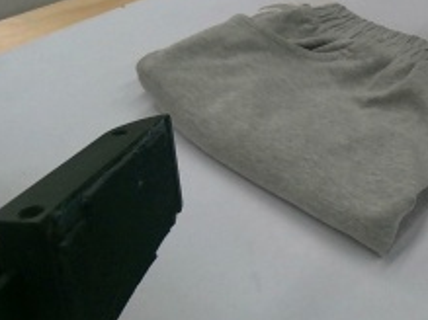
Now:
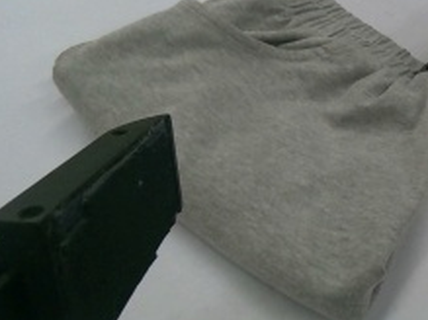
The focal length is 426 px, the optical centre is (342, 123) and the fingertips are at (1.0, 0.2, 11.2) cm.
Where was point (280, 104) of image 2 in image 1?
[317, 91]
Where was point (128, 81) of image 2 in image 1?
[197, 75]
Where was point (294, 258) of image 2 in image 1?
[340, 192]
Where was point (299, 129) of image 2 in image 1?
[335, 107]
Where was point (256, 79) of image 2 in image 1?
[296, 73]
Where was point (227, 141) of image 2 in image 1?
[280, 115]
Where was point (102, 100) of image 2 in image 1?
[179, 89]
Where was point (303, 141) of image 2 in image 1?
[339, 115]
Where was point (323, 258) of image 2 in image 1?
[363, 193]
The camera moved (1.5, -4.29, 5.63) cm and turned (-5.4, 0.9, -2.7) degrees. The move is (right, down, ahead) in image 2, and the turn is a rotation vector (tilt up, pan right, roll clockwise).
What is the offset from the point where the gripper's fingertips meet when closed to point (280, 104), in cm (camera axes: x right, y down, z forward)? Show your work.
Match in image 1: (317, 91)
Lens distortion: small
Corrected for the turn = (317, 91) rotated by (5.4, -0.9, 2.7) degrees = (312, 49)
Shift in y = 49 − 104 = -55 px
Pixels from centre = 49 − 123 = -74 px
Depth = (focal length × move down − pixels from centre × move ahead) / shift = (426 × (-4.29) − (-74) × 5.63) / (-55) = (-1827.54 − (-416.62)) / (-55) = -1410.92 / (-55) = 25.7 cm
Right of the camera = (x − centre x) × depth / focal length = (280 − 342) × 25.7 / 426 = -3.7 cm
Down from the camera = (y − centre y) × depth / focal length = (104 − 123) × 25.7 / 426 = -1.1 cm
Offset = (right, down, depth) − fingertips = (-3.7, -1.1, 25.7) − (1.0, 0.2, 11.2) = (-4.7, -1.3, 14.5) cm
Between the fingers? no
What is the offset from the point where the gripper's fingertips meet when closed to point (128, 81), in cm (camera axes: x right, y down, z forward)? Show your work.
Match in image 1: (197, 75)
Lens distortion: small
Corrected for the turn = (197, 75) rotated by (5.4, -0.9, 2.7) degrees = (191, 26)
Shift in x = 191 − 128 = 63 px
Pixels from centre = 191 − 342 = -151 px
Depth = (focal length × move right − pixels from centre × move ahead) / shift = (426 × 1.5 − (-151) × 5.63) / 63 = (639 − (-850.13)) / 63 = 1489.13 / 63 = 23.6 cm
Right of the camera = (x − centre x) × depth / focal length = (128 − 342) × 23.6 / 426 = -11.9 cm
Down from the camera = (y − centre y) × depth / focal length = (81 − 123) × 23.6 / 426 = -2.3 cm
Offset = (right, down, depth) − fingertips = (-11.9, -2.3, 23.6) − (1.0, 0.2, 11.2) = (-12.9, -2.5, 12.4) cm
Between the fingers? no
